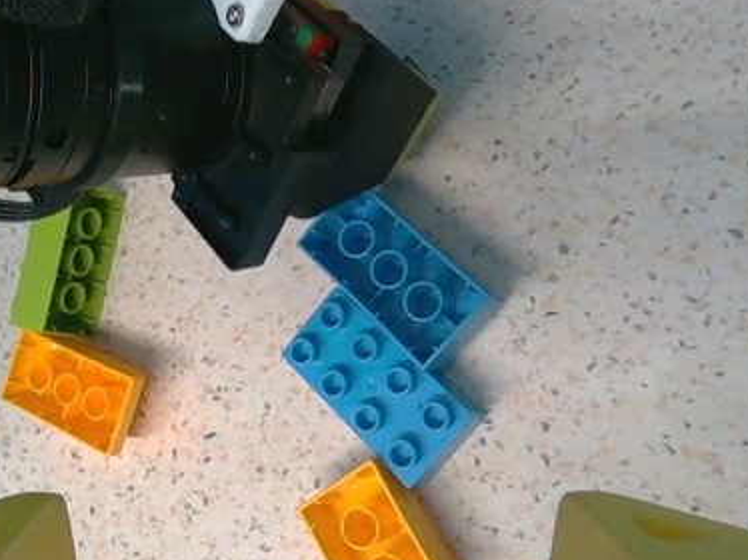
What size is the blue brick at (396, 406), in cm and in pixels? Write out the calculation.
Actual size ≈ 6.4 cm
Opposite edges: (305, 326), (449, 453)
Apparent size = √((449 − 305)² + (453 − 326)²) = 192 px
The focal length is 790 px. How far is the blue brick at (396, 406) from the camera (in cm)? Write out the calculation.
Depth = focal length × actual size ÷ apparent size = 790 × 6.4 ÷ 192 = 26.3 cm
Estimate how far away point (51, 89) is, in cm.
16.0
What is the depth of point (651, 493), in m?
0.23
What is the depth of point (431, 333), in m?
0.25
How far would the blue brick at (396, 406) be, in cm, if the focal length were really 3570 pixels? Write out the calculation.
Depth = focal length × actual size ÷ apparent size = 3570 × 6.4 ÷ 192 = 119.0 cm
